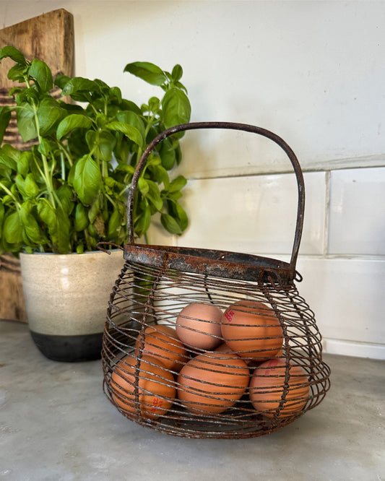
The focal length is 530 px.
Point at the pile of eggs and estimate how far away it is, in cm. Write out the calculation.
Location: (212, 365)
Opposite edges: (112, 373), (300, 366)
Apparent span = √((300 − 112)² + (373 − 366)²) = 188 px
Real span ≈ 13.8 cm
Depth = focal length × real span ÷ apparent span = 530 × 13.8 ÷ 188 = 38.9 cm
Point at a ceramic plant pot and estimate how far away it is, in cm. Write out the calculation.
Location: (69, 301)
Opposite edges: (61, 360), (75, 253)
Apparent span = √((75 − 61)² + (360 − 253)²) = 108 px
Real span ≈ 10.8 cm
Depth = focal length × real span ÷ apparent span = 530 × 10.8 ÷ 108 = 53.0 cm
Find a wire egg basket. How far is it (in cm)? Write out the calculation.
Location: (210, 332)
Opposite edges: (175, 126), (230, 436)
Apparent span = √((230 − 175)² + (436 − 126)²) = 315 px
Real span ≈ 23.3 cm
Depth = focal length × real span ÷ apparent span = 530 × 23.3 ÷ 315 = 39.2 cm
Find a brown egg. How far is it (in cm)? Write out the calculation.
Location: (212, 382)
Opposite edges: (178, 397), (247, 367)
Apparent span = √((247 − 178)² + (397 − 367)²) = 75 px
Real span ≈ 5.4 cm
Depth = focal length × real span ÷ apparent span = 530 × 5.4 ÷ 75 = 38.2 cm
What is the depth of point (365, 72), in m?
0.545
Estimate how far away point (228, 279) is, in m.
0.373
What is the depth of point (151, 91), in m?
0.657
